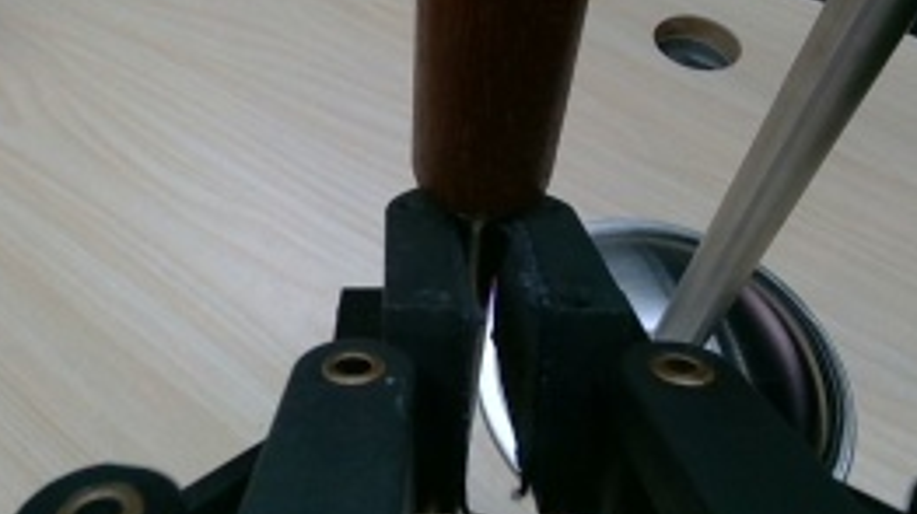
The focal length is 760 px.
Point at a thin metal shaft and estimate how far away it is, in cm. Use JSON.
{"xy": [782, 159], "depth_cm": 19.7}
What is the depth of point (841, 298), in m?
0.33
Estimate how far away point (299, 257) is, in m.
0.34
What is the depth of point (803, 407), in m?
0.29
